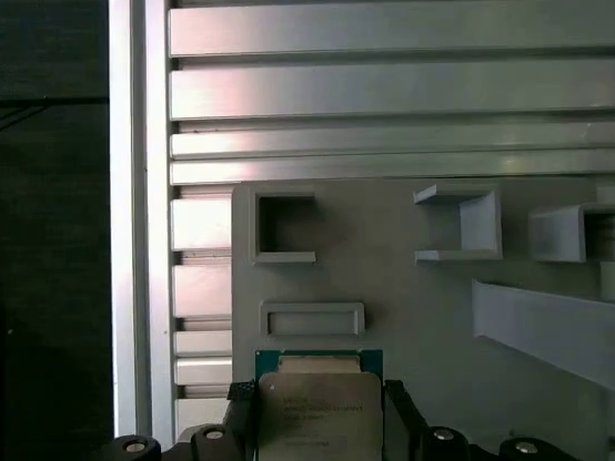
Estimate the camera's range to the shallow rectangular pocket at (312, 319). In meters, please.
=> ~0.249 m.
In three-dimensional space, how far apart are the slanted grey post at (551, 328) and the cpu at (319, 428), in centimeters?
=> ~10.7 cm.
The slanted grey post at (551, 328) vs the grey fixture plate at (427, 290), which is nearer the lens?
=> The slanted grey post.
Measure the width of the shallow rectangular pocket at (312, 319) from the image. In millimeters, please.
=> ~20 mm.
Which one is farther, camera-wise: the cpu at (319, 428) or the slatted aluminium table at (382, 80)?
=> The slatted aluminium table.
